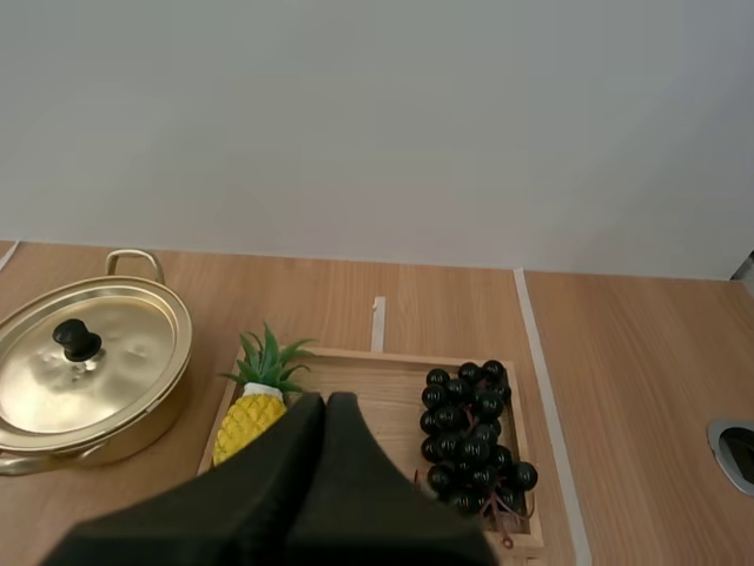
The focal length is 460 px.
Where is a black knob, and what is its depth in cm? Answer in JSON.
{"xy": [79, 342], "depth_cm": 34.8}
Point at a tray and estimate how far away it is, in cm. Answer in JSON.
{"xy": [385, 382], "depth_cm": 42.7}
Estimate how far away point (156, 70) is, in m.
0.398
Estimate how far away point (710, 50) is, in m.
0.367
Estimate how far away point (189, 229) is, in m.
0.533
